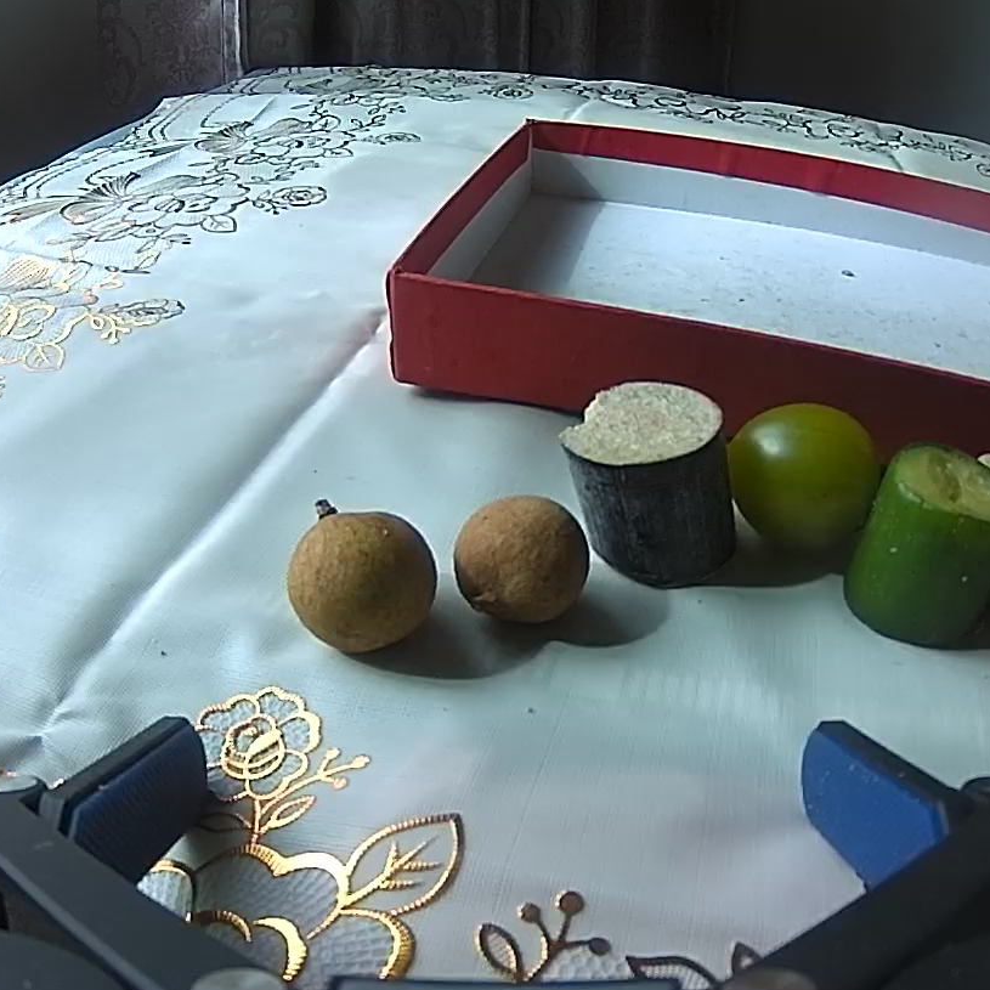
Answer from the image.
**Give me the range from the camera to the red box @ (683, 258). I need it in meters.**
0.328 m

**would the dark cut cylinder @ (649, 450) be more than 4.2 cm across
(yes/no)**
no

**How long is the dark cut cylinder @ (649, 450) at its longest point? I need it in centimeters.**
4.6 cm

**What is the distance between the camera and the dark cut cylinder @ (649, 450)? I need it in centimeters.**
18.2 cm

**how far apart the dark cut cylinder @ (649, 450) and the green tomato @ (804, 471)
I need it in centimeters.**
3.6 cm

